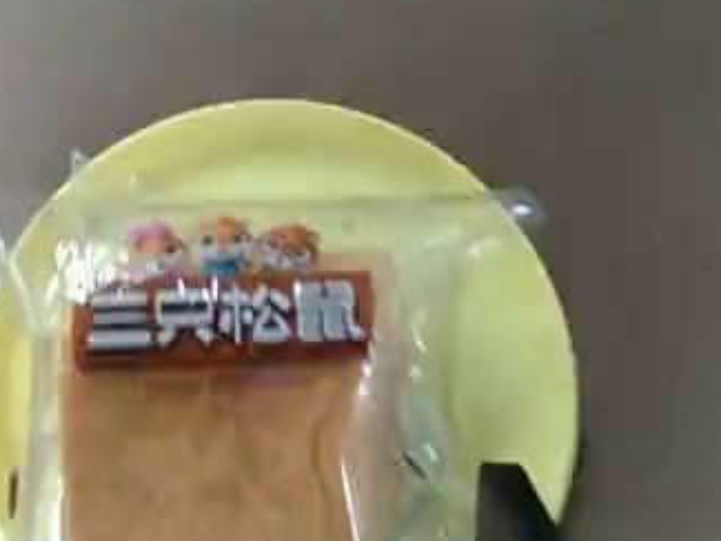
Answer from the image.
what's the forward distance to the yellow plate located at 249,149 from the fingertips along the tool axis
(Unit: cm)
13.3 centimetres
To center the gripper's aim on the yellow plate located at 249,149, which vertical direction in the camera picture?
up
